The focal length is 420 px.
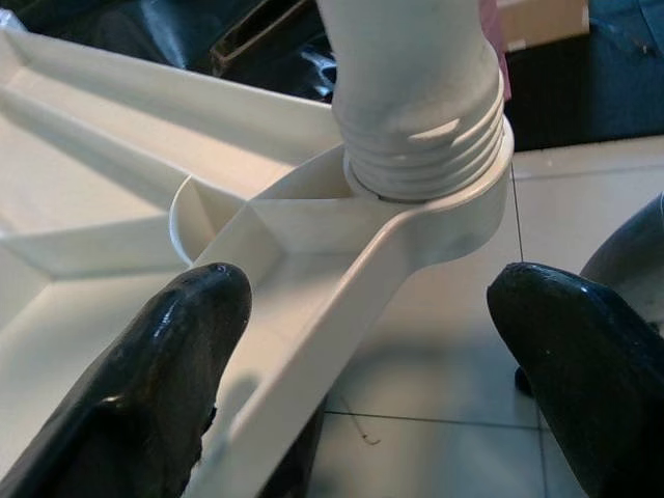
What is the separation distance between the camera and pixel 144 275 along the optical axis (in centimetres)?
19.3

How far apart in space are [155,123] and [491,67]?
0.210 m

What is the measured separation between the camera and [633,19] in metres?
0.964

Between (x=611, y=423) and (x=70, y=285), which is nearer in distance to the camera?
(x=611, y=423)

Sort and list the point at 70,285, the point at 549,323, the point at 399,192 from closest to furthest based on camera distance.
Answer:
the point at 549,323 < the point at 399,192 < the point at 70,285

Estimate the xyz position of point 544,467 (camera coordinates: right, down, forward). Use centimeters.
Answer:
(34.0, 36.6, 69.9)

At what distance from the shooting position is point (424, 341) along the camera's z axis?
0.855m

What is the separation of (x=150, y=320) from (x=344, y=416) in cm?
83.9

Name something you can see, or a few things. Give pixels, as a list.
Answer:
- corner socket (424,181)

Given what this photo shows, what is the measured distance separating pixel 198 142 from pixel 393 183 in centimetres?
13.9

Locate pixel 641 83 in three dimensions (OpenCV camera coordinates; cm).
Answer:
(63.4, -33.9, 89.1)

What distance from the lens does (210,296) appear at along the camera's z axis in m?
0.082

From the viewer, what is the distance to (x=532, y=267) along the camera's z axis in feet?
0.297

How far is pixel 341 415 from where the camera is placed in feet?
2.766

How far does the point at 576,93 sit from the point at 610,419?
3.424ft

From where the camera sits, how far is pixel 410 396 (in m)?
0.832

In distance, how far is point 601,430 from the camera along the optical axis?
6.7 centimetres

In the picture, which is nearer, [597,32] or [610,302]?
[610,302]
